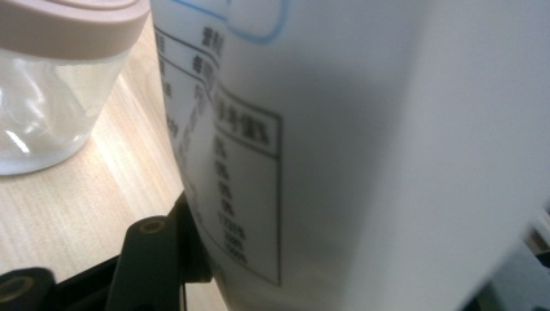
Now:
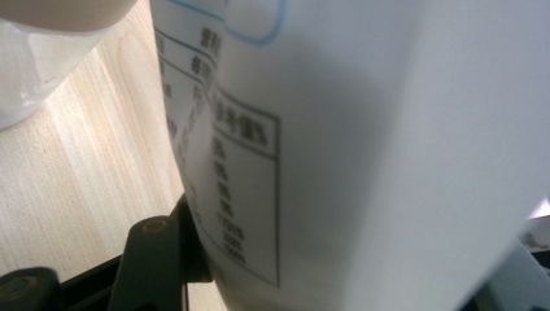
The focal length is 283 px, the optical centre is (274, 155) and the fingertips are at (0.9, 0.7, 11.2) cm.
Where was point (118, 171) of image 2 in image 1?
[159, 187]
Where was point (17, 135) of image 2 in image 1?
[73, 166]
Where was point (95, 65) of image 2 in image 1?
[127, 98]
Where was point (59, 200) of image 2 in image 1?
[112, 216]
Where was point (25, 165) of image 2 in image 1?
[82, 190]
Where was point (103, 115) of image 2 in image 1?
[140, 141]
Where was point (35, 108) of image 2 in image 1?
[84, 142]
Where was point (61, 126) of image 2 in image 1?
[106, 154]
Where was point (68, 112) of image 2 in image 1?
[110, 141]
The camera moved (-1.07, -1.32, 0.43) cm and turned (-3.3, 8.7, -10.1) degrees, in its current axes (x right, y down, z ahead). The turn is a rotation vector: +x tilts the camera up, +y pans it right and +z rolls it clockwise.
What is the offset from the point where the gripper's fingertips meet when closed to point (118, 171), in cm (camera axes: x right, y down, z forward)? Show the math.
In image 1: (159, 187)
Lens distortion: small
With the camera's turn undone = (159, 187) rotated by (3.3, -8.7, 10.1) degrees = (103, 146)
Disparity in y = 146 - 171 = -25 px
Pixels from centre = 146 - 155 = -9 px
Depth = (focal length * move down - pixels from centre * move ahead) / disparity = (283 * (-1.32) - (-9) * 0.43) / (-25) = (-373.56 - (-3.87)) / (-25) = -369.69 / (-25) = 14.8 cm
Right of the camera = (x - centre x) * depth / focal length = (118 - 274) * 14.8 / 283 = -8.2 cm
Down from the camera = (y - centre y) * depth / focal length = (171 - 155) * 14.8 / 283 = 0.8 cm
Offset = (right, down, depth) - fingertips = (-8.2, 0.8, 14.8) - (0.9, 0.7, 11.2) = (-9.1, 0.1, 3.6) cm
Between the fingers? no
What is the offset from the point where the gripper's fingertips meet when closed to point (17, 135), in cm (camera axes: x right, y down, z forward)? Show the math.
In image 1: (73, 166)
Lens distortion: small
With the camera's turn undone = (73, 166) rotated by (3.3, -8.7, 10.1) degrees = (2, 106)
Disparity in y = 106 - 135 = -29 px
Pixels from centre = 106 - 155 = -49 px
Depth = (focal length * move down - pixels from centre * move ahead) / disparity = (283 * (-1.32) - (-49) * 0.43) / (-29) = (-373.56 - (-21.07)) / (-29) = -352.49 / (-29) = 12.2 cm
Right of the camera = (x - centre x) * depth / focal length = (17 - 274) * 12.2 / 283 = -11.1 cm
Down from the camera = (y - centre y) * depth / focal length = (135 - 155) * 12.2 / 283 = -0.9 cm
Offset = (right, down, depth) - fingertips = (-11.1, -0.9, 12.2) - (0.9, 0.7, 11.2) = (-12.0, -1.6, 1.0) cm
Between the fingers? no
